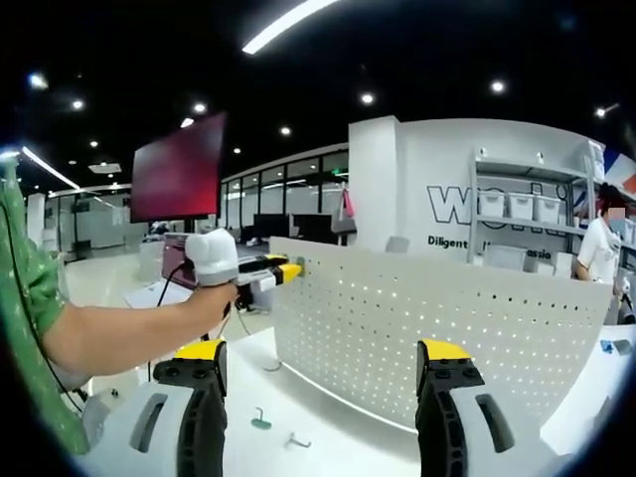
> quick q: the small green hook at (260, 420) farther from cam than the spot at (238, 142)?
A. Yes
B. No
B
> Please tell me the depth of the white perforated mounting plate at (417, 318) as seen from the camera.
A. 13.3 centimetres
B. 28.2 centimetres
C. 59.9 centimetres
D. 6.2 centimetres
B
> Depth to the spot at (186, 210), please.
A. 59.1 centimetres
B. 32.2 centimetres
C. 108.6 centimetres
A
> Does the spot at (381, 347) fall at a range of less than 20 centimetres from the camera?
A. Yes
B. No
B
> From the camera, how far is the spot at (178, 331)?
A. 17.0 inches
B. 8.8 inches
B
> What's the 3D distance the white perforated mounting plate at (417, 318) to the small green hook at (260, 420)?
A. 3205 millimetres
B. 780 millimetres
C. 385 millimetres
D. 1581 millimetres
C
